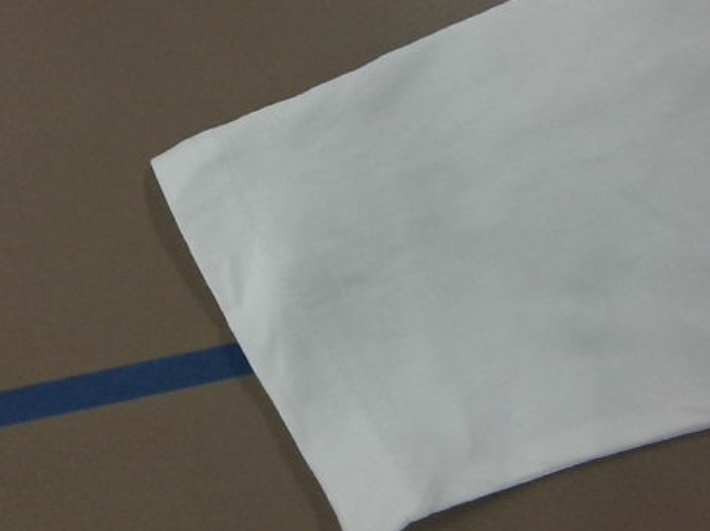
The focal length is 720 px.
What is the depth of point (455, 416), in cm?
20.8
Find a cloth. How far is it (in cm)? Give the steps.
Pixel: (496, 256)
Edges: (472, 17), (653, 440)
Span in the image = √((653 - 472)² + (440 - 17)²) = 460 px
Physical span ≈ 14.0 cm
Depth = focal length × physical span / span in the image = 720 × 14.0 / 460 = 21.9 cm
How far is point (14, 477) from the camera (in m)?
0.20
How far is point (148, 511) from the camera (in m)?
0.20
